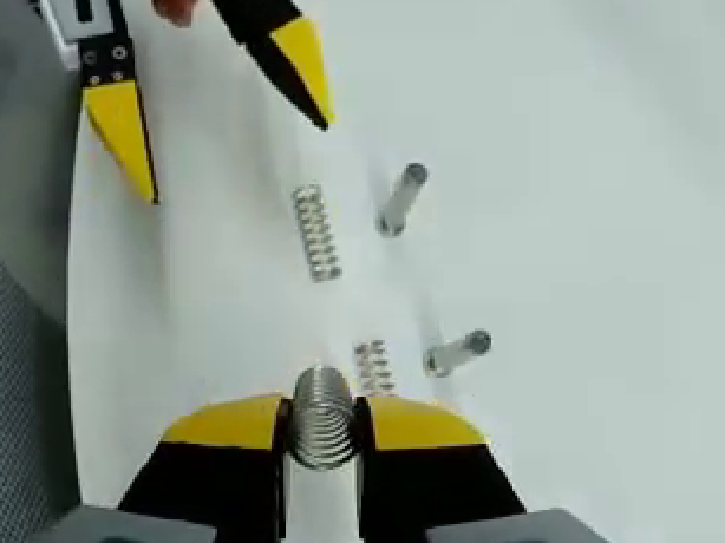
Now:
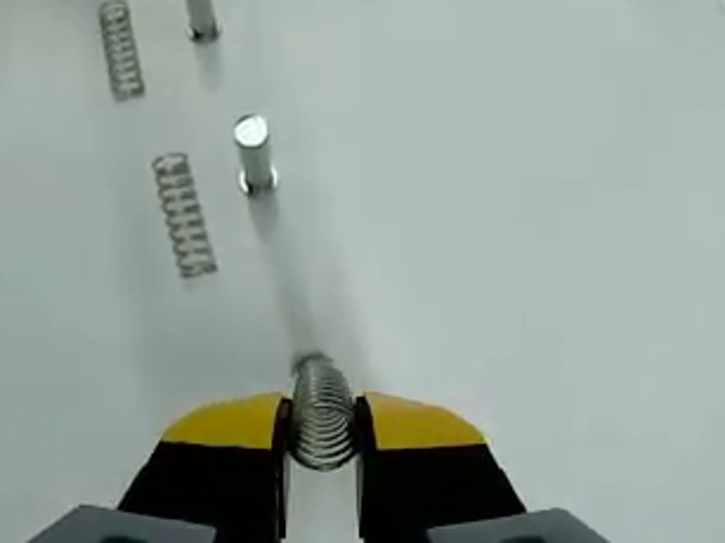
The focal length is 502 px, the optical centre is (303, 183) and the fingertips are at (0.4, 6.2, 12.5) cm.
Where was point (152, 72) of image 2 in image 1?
[345, 258]
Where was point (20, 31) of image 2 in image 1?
[209, 193]
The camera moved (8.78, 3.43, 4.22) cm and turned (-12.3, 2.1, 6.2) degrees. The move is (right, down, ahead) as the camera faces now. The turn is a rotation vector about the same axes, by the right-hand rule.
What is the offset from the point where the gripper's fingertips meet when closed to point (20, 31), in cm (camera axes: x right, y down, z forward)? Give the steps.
In image 1: (209, 193)
Lens distortion: too large to triangulate
Depth: about 23.9 cm
Right of the camera: about -15.8 cm
Down from the camera: about -8.5 cm
From the fingertips = (right, down, depth) - fingertips = (-15.8, -8.5, 23.9) - (0.4, 6.2, 12.5) = (-16.2, -14.7, 11.4) cm
If I closed now, would that point be between the fingertips? no
